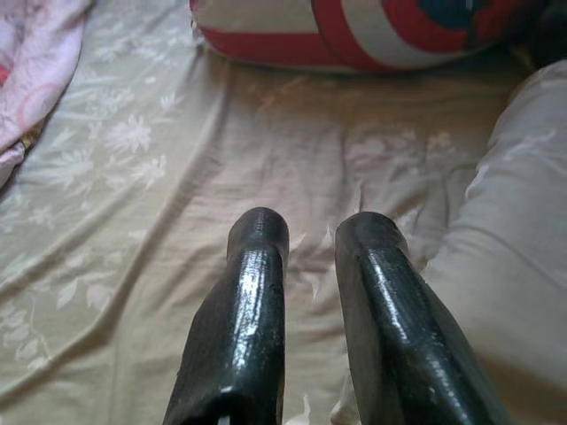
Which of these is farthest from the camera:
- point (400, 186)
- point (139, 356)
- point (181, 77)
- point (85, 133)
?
point (181, 77)

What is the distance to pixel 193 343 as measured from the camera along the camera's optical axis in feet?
0.201

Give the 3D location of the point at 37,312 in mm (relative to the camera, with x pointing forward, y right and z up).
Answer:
(416, -296, -117)

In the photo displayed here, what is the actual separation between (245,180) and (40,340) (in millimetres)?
322

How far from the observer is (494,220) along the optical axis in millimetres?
366

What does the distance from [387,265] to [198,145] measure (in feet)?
1.792

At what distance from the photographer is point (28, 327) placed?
15.97 inches

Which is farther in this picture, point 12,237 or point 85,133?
point 85,133

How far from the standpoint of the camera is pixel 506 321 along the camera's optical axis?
0.296 m

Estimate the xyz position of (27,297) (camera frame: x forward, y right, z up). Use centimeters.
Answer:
(42.7, -31.7, -10.1)

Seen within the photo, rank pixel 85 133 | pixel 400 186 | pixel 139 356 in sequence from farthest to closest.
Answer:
pixel 85 133
pixel 400 186
pixel 139 356

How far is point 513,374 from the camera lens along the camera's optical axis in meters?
0.282

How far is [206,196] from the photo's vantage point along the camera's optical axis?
0.516 metres

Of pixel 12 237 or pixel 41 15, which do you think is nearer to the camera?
pixel 12 237

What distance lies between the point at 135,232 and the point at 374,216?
0.449 m

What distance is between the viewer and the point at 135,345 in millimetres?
393

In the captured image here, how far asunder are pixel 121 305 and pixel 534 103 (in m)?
0.621

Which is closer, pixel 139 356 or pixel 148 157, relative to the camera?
pixel 139 356

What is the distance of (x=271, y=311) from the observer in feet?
0.205

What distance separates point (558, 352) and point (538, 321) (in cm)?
2.5

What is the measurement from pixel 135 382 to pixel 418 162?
485 mm

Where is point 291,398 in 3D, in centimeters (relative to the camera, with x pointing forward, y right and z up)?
(36.1, 0.4, -19.0)

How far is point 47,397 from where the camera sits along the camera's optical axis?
0.364 m
